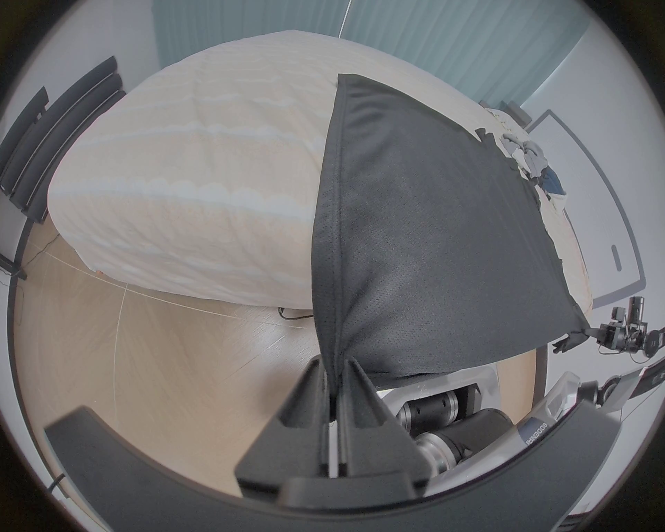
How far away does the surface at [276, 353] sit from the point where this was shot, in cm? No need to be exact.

51 centimeters

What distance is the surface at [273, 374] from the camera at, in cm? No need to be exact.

48 centimeters

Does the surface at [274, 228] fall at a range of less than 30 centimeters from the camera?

yes

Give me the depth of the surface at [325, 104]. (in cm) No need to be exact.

19 centimeters

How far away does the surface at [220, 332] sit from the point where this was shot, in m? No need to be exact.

0.49 meters

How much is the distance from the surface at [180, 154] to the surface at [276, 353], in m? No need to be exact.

0.54 meters

